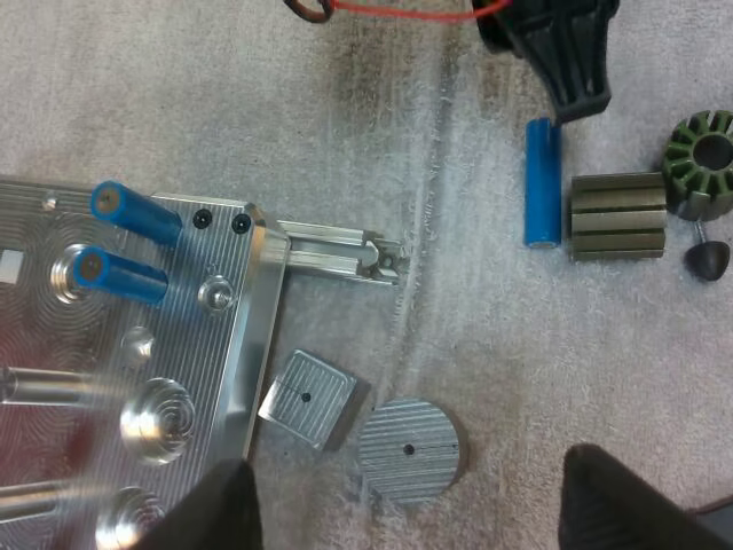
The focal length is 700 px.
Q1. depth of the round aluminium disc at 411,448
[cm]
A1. 33.1 centimetres.

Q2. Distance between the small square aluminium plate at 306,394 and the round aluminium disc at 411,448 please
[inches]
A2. 2.4 inches.

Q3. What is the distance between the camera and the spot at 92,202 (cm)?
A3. 31.5 centimetres.

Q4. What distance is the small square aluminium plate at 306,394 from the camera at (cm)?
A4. 35.3 centimetres.

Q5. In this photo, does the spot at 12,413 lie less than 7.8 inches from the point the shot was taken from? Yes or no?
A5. No.

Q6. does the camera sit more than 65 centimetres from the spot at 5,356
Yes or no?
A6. No.

